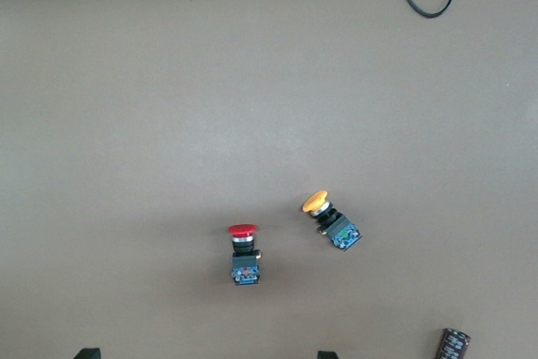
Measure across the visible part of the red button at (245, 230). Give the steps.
True size ≈ 3.6 cm
Opposite edges: (229, 230), (255, 230)
Size in pixels = 255 − 229 = 26 px
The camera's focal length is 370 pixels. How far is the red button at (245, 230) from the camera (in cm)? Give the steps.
Depth = focal length × true size ÷ size in pixels = 370 × 3.6 ÷ 26 = 51.2 cm
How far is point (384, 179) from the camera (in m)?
0.49
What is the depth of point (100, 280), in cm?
53.1
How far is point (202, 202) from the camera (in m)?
0.51
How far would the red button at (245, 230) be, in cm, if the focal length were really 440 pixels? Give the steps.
Depth = focal length × true size ÷ size in pixels = 440 × 3.6 ÷ 26 = 60.9 cm
